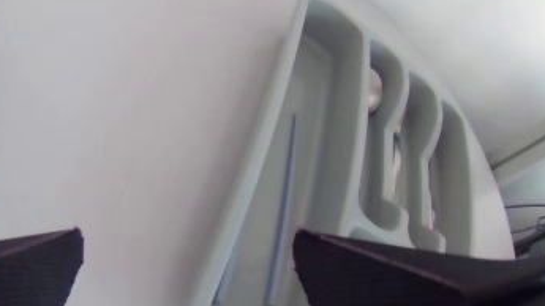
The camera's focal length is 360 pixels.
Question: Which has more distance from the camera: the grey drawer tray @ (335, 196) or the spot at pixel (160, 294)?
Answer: the grey drawer tray @ (335, 196)

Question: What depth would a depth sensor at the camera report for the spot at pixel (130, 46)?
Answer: 276mm

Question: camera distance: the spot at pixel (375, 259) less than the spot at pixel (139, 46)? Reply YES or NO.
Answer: YES

